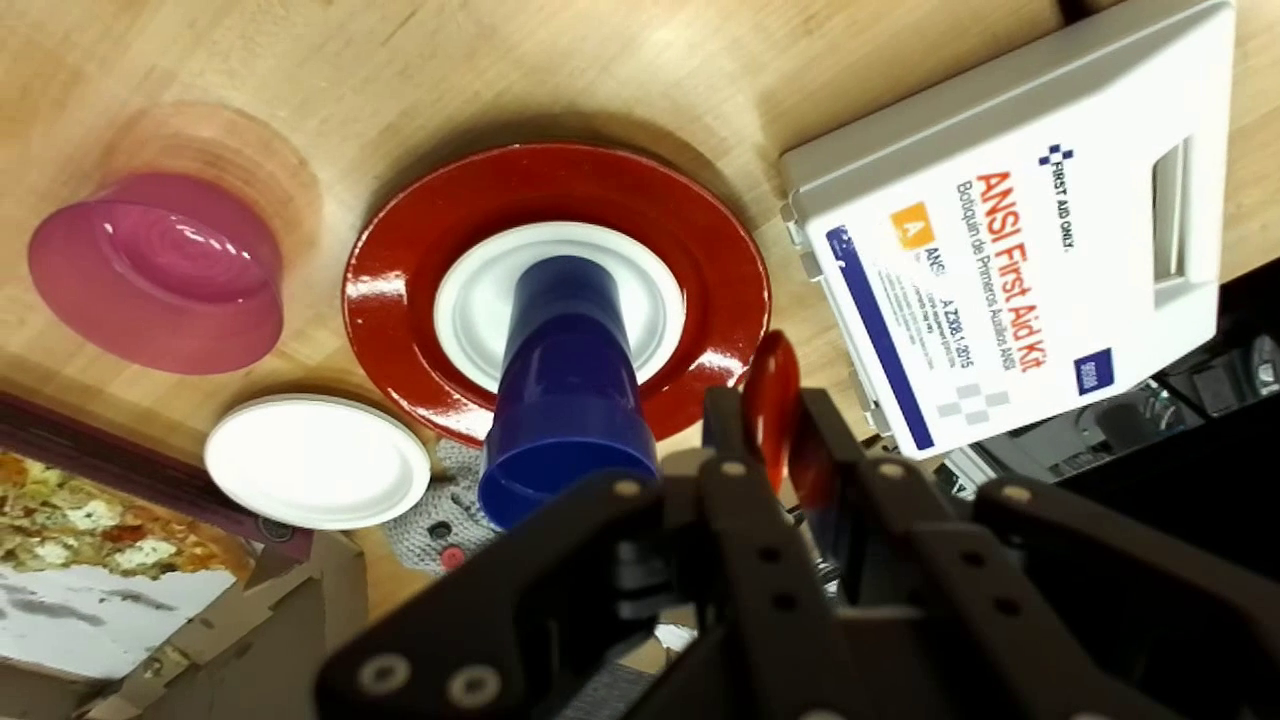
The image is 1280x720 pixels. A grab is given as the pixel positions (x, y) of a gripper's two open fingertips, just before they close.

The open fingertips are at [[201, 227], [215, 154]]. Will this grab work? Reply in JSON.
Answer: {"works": true}

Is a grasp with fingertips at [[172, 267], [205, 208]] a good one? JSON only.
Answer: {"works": false, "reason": "finger_hits_object"}

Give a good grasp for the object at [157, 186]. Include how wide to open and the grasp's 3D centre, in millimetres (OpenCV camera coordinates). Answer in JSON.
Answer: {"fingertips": [[168, 222], [202, 155]], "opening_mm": 49, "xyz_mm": [-230, -86, 371]}

